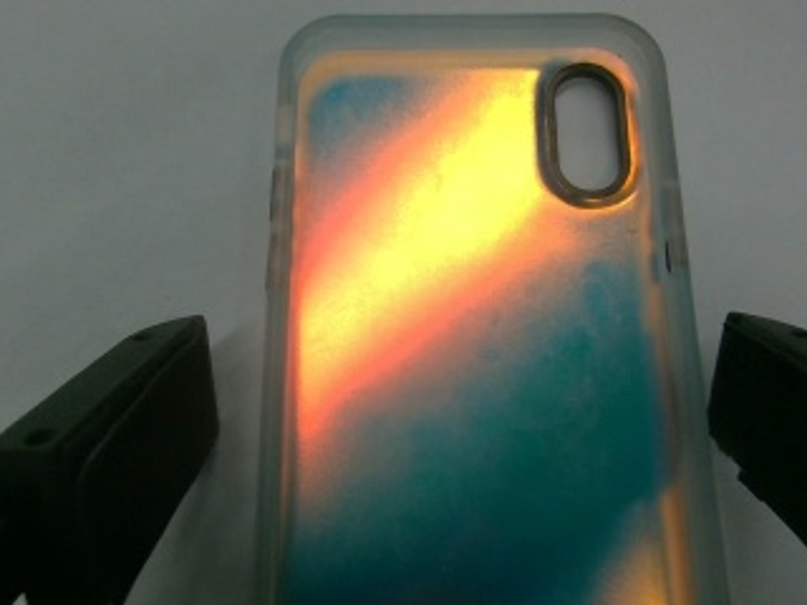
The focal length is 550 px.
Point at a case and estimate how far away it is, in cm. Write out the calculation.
Position in the image: (475, 351)
Endpoints: (268, 310), (692, 310)
Apparent size = 692 - 268 = 424 px
True size ≈ 8.8 cm
Distance = focal length * true size / apparent size = 550 * 8.8 / 424 = 11.4 cm
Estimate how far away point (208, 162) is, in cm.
11.6
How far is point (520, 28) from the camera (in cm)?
12.5
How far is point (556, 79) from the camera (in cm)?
12.2
